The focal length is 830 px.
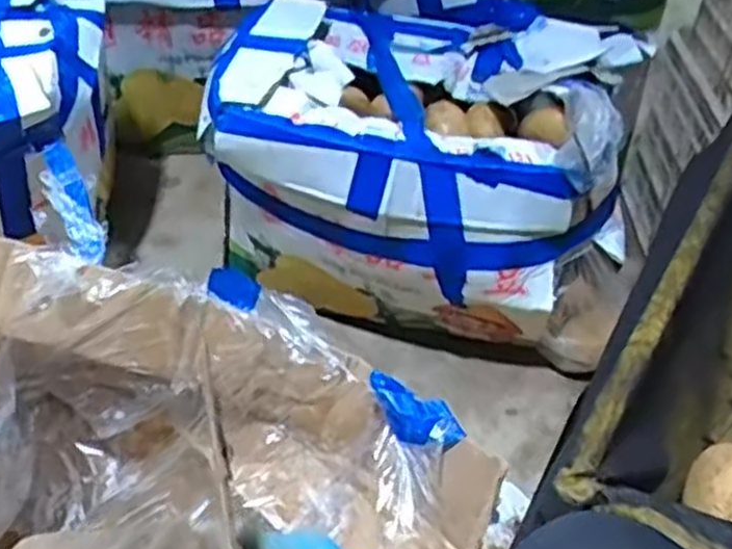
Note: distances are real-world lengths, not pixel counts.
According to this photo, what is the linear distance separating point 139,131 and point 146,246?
23.0cm

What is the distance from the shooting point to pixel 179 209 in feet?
4.400

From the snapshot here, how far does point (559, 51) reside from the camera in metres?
1.116

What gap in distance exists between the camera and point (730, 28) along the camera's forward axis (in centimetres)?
111.2

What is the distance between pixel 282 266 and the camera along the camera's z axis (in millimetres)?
1113

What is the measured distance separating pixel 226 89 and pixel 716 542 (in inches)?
29.49

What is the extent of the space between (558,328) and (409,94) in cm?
35.2

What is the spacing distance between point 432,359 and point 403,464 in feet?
1.790

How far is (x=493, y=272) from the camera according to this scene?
3.220 feet

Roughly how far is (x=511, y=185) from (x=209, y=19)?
0.591 meters

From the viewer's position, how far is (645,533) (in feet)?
1.272

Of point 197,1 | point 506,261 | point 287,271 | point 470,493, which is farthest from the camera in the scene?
point 197,1

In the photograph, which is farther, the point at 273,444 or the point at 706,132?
the point at 706,132

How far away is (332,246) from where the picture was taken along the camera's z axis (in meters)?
1.028

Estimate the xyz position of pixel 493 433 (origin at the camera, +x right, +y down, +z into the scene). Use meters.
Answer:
(0.159, 0.198, 1.040)

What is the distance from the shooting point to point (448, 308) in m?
1.063

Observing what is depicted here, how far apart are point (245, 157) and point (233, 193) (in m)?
0.105

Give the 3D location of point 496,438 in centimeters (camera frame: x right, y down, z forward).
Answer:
(16.3, 20.4, 103.6)

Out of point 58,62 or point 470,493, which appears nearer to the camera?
point 470,493

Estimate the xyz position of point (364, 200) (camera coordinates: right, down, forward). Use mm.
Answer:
(-2, -85, 954)

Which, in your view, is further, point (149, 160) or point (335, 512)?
point (149, 160)

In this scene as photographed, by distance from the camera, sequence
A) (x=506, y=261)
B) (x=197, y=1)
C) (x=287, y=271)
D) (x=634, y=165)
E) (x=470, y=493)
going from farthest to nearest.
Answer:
(x=634, y=165)
(x=197, y=1)
(x=287, y=271)
(x=506, y=261)
(x=470, y=493)

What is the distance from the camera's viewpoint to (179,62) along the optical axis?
4.328 ft
